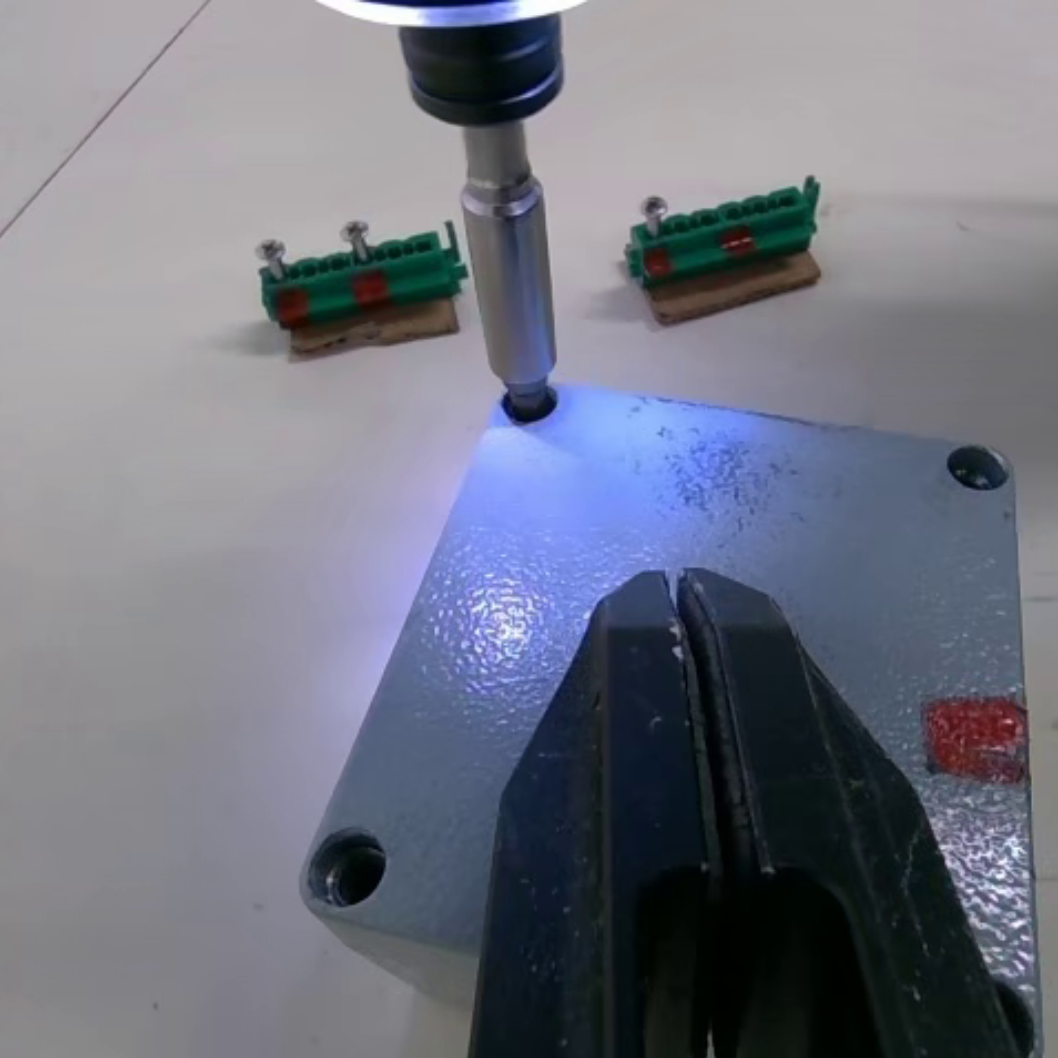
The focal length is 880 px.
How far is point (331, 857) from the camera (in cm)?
9.1
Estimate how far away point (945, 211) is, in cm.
23.0
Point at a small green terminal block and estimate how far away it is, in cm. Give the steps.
Pixel: (759, 227)
Opposite edges: (626, 246), (815, 221)
Span in pixels = √((815 - 626)² + (246 - 221)²) = 191 px
True span ≈ 4.6 cm
Distance from the camera = focal length · true span / span in pixels = 880 · 4.6 / 191 = 21.2 cm
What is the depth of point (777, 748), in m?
0.066
